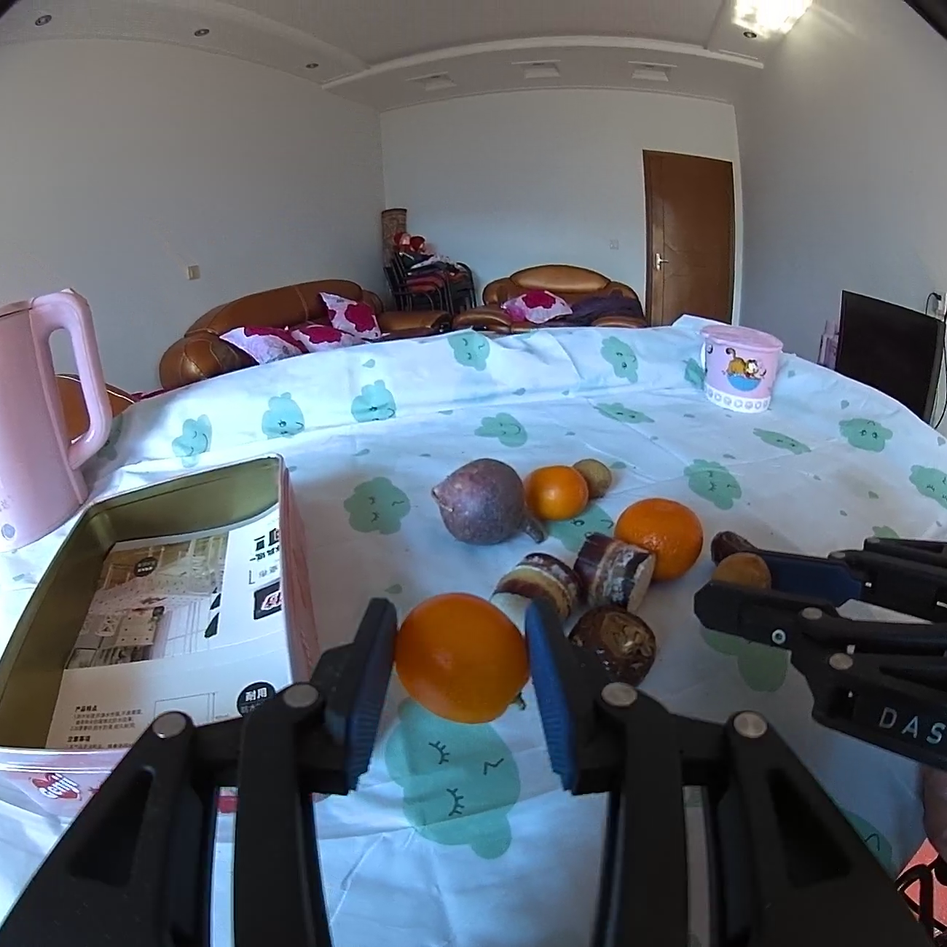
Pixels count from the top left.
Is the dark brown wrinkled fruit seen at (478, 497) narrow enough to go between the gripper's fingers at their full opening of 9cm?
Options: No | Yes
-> Yes
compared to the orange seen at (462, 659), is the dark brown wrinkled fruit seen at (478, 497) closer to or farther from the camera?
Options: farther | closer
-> farther
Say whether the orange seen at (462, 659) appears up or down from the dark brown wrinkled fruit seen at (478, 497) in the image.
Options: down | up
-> down
